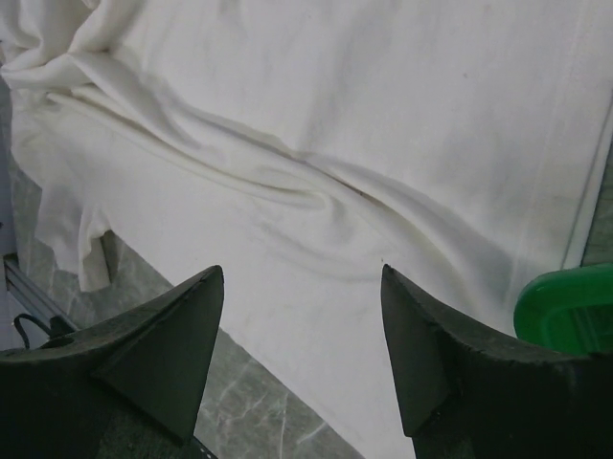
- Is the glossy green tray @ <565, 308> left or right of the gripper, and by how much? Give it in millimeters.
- 97 mm right, approximately.
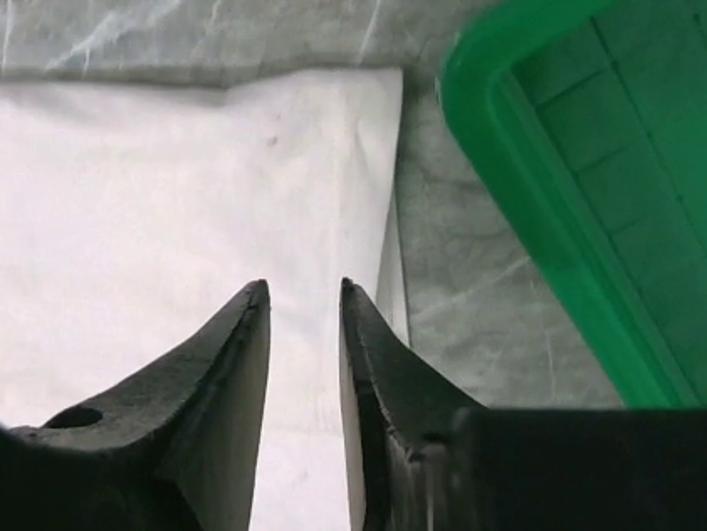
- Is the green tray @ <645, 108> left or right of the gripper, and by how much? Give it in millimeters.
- 105 mm right, approximately.
